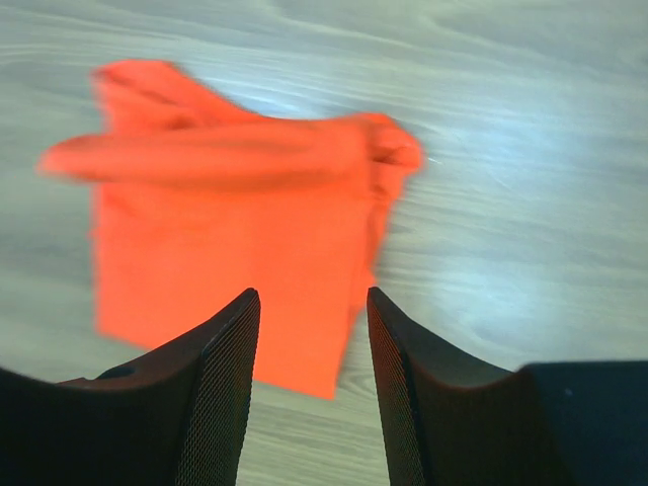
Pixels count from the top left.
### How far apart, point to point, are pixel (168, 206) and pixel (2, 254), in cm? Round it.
18

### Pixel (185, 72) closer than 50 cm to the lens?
Yes.

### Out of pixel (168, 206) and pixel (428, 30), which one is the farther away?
pixel (168, 206)

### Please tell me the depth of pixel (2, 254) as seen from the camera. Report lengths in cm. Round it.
36

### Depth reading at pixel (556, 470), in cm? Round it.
3

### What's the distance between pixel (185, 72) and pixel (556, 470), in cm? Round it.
32

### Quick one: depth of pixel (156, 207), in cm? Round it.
31

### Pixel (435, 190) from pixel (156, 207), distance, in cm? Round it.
21

